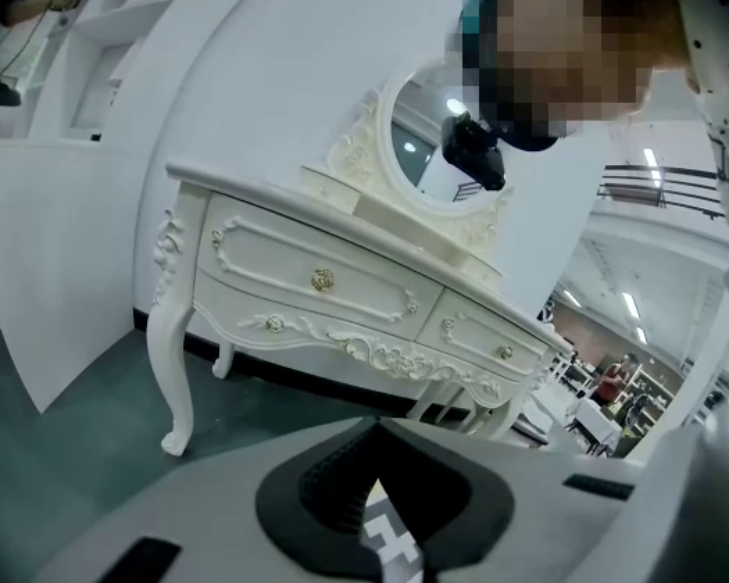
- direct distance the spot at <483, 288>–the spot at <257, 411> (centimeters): 87.3
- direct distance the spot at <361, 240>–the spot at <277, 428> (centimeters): 77.4
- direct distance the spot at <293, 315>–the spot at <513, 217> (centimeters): 87.2
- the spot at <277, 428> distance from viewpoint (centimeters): 67.0
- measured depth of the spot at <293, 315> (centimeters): 31.6
